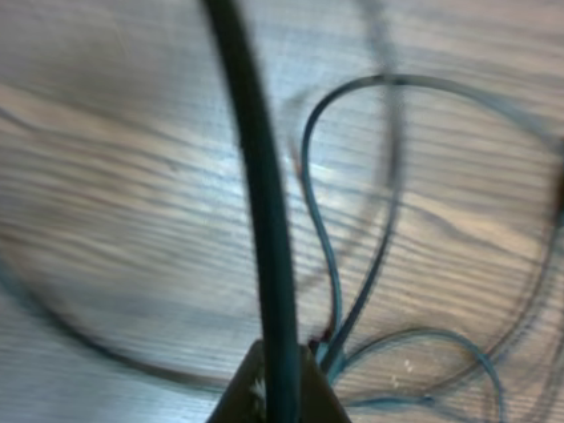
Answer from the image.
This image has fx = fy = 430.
What depth does the camera see the spot at (498,186) at?
Options: 0.220 m | 0.384 m | 0.126 m | 0.670 m
Answer:
0.220 m
Quick one: depth of the spot at (365,217)?
Options: 0.334 m | 0.204 m
Answer:
0.204 m
What distance is the spot at (395,121) from the camera at?
Options: 0.202 m | 0.103 m
Answer:
0.202 m
What's the camera's distance to the spot at (146,72)?
Options: 0.173 m | 0.092 m
Answer:
0.173 m
Report the depth value at the spot at (484,375).
Options: 0.138 m | 0.082 m | 0.234 m | 0.048 m
Answer:
0.234 m
